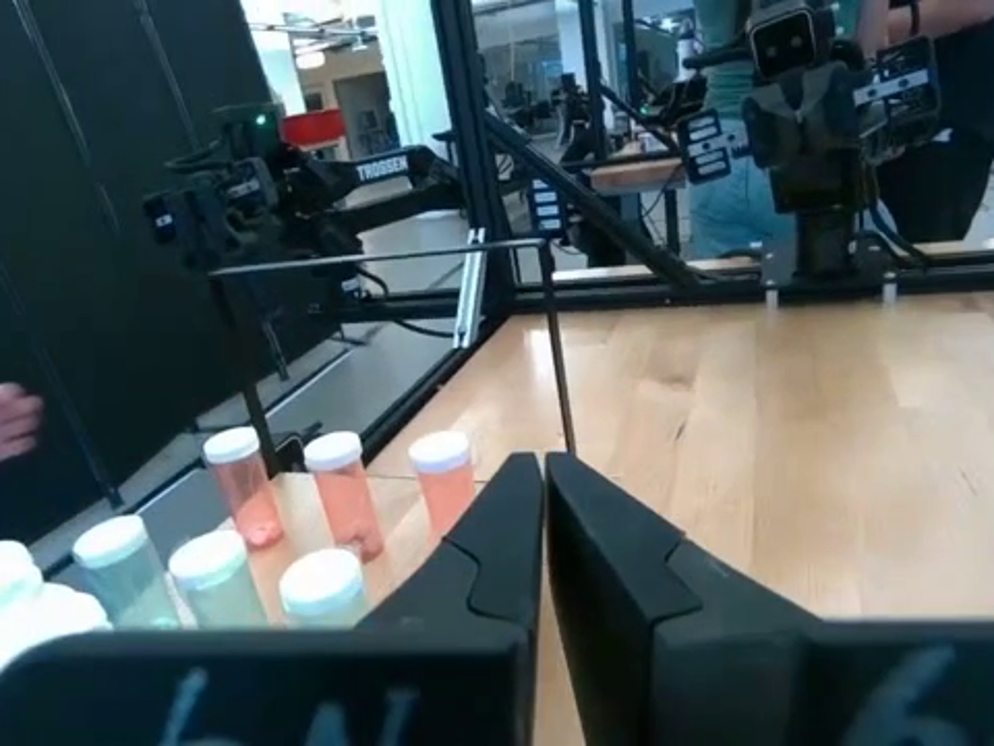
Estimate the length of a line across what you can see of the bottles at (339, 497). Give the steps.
Real span: about 2.4 cm
Edges: (322, 502), (370, 491)
Span in pixels = sqrt((370 - 322)^2 + (502 - 491)^2) = 49 px
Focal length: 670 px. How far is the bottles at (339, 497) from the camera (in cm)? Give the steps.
Distance = focal length * real span / span in pixels = 670 * 2.4 / 49 = 32.8 cm
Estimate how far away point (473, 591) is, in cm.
6.2
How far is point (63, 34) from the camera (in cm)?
218.3
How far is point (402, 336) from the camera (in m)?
0.810
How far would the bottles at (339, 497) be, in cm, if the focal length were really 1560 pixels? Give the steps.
Distance = focal length * real span / span in pixels = 1560 * 2.4 / 49 = 76.4 cm
